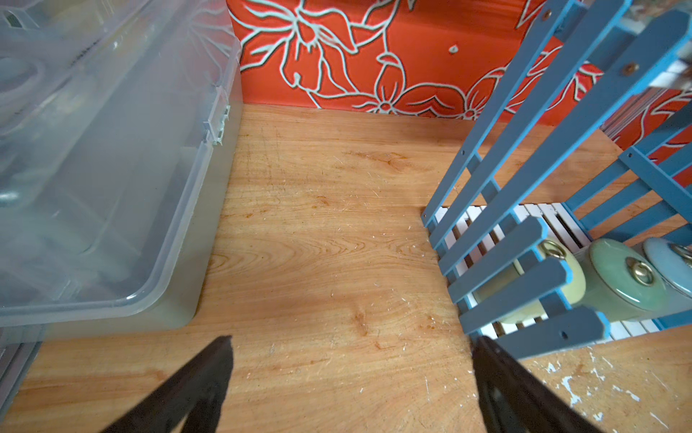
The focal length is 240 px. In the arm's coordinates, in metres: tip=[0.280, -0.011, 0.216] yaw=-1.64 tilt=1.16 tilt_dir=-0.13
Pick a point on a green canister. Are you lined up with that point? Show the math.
Green canister: pixel (625, 287)
Spot straight below the gripper: (320, 391)
Gap right in the image ≈ 0.303 m
Gap up in the image ≈ 0.078 m
Image right, in the arm's axes = (cos(yaw), sin(yaw)) = (cos(-1.64), sin(-1.64)) = (-0.069, -0.998)
Image up, in the arm's axes = (-sin(yaw), cos(yaw)) = (0.998, -0.069)
Move = gap right × image right + gap up × image up = 0.303 × (-0.069, -0.998) + 0.078 × (0.998, -0.069) = (0.057, -0.308) m
Target = tip + move = (0.280, -0.011) + (0.057, -0.308) = (0.337, -0.319) m
Length of the move = √(0.057² + (-0.308)²) = 0.313 m
Lined up (within 0.02 m)? 0.313 ≥ 0.02, so no
